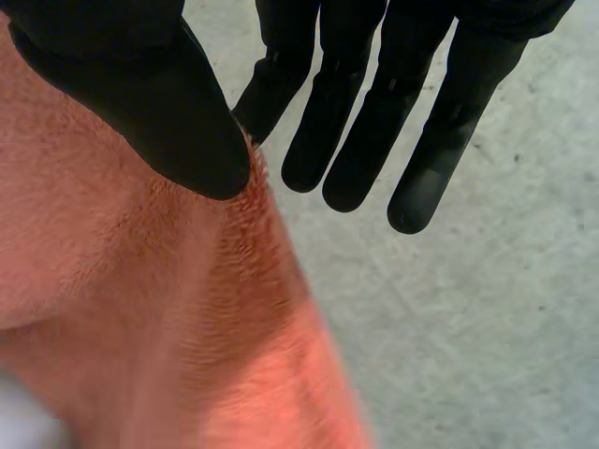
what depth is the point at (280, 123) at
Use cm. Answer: roughly 69.7 centimetres
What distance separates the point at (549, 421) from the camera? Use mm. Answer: roughly 587 millimetres
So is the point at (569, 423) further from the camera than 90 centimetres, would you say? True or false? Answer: false
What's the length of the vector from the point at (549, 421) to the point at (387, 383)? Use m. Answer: roughly 0.257 metres
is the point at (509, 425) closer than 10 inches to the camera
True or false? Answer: false
